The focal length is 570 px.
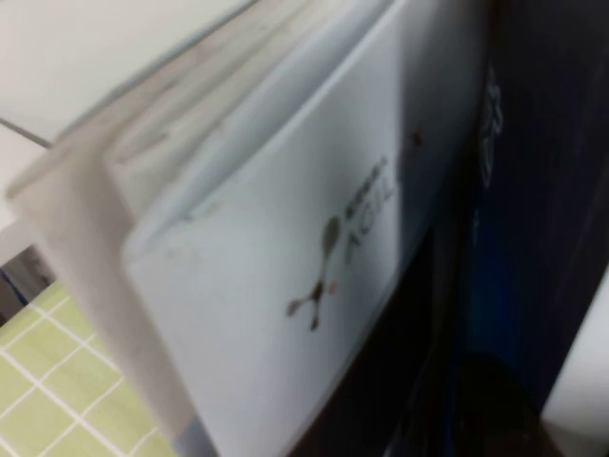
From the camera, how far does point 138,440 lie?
0.361 metres

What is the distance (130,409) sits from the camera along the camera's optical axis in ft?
1.237

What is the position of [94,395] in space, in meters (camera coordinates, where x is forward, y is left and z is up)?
(0.388, 0.136, -0.108)

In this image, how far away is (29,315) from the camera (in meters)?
0.449

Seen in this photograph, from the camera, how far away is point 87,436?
368 millimetres

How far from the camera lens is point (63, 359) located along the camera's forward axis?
0.414m

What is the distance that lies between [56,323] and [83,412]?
87 millimetres

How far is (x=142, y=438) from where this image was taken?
14.22 inches

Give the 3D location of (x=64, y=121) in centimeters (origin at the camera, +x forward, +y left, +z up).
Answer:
(59.1, 23.7, 11.6)

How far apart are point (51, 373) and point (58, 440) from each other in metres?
0.054

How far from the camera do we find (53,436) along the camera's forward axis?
1.217ft

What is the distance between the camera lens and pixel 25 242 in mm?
546

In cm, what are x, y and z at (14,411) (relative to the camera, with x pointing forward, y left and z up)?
(38.8, 18.9, -11.8)

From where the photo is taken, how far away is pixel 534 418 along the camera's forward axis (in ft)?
0.288
